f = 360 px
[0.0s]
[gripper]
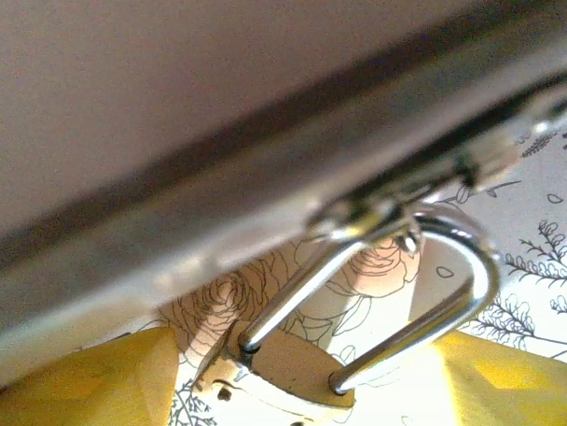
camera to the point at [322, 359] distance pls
~9.4 cm
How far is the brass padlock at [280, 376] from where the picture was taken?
~8.5 cm
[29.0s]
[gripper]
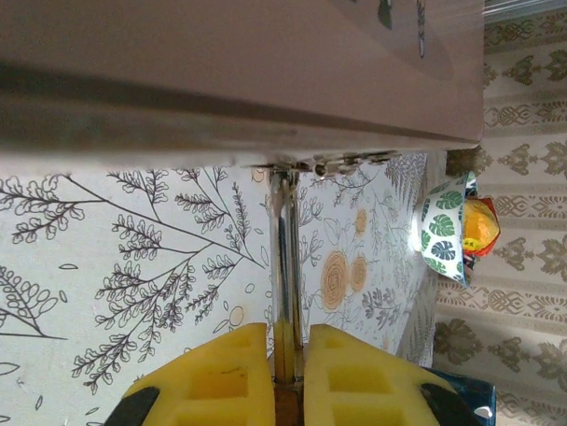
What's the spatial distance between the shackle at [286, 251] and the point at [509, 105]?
~62.1 cm
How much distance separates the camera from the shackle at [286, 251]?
~8.1 cm
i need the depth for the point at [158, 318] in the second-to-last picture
~9.8 cm
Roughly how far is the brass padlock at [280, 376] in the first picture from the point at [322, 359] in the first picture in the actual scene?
~1.4 cm
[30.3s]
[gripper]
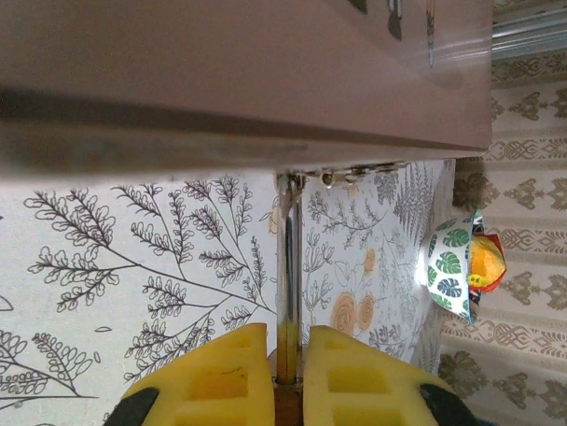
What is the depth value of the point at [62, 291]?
~9.8 cm
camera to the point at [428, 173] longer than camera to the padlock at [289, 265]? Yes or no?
Yes
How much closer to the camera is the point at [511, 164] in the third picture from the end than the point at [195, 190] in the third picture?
3.3 cm
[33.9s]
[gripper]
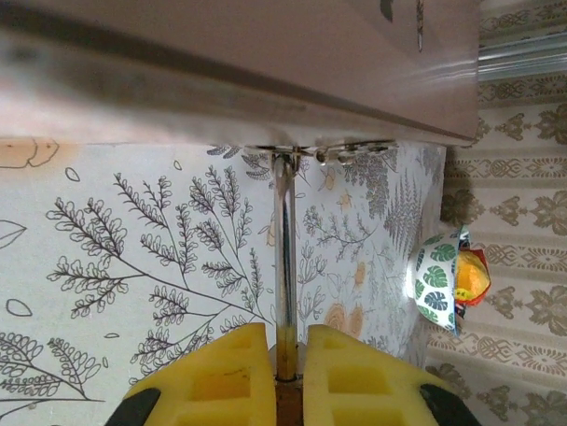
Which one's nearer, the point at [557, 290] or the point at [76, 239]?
The point at [76, 239]
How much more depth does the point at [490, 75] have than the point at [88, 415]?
~51.5 cm
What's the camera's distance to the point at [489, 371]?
~53.3 cm
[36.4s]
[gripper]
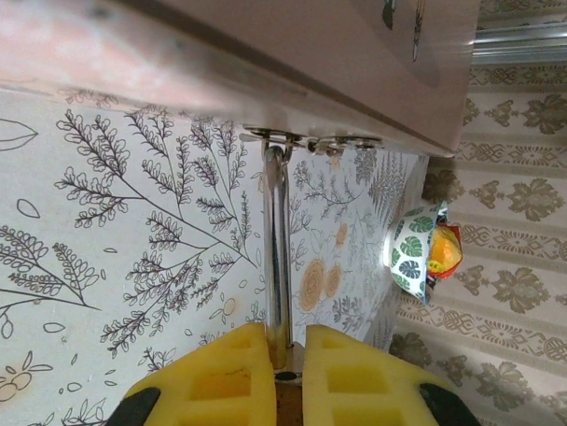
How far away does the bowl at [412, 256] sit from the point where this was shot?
~38.4 cm
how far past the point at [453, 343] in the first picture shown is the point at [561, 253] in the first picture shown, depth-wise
~2.2 cm
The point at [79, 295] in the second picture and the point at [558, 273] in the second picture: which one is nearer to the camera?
The point at [79, 295] in the second picture
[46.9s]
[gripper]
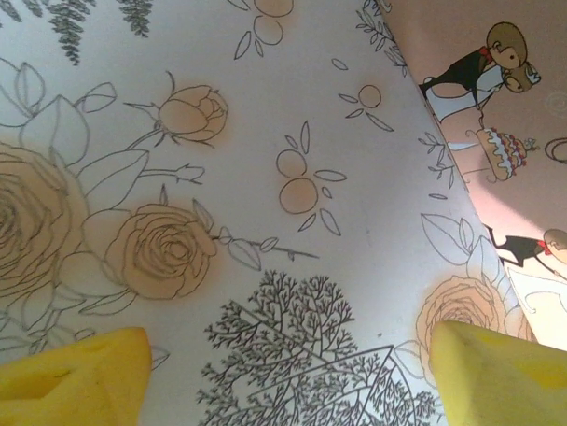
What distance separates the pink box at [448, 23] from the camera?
~9.9 cm
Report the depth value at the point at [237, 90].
~10.8 cm
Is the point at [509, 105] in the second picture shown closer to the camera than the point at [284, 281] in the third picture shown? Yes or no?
No
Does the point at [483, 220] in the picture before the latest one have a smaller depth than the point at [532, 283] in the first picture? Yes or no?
No
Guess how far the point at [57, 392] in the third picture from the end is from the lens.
~10.1 cm
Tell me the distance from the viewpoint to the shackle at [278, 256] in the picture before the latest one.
~8.2 cm
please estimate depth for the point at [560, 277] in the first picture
~9.9 cm
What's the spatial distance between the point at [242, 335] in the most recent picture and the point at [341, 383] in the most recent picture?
~3.7 cm
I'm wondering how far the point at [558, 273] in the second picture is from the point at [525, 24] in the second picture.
~38.5 cm
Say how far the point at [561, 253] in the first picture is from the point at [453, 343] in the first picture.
~4.9 cm
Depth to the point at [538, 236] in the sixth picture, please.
~11.5 cm
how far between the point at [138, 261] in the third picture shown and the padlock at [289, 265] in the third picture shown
~5.9 cm
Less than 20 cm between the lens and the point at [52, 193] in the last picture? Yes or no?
Yes
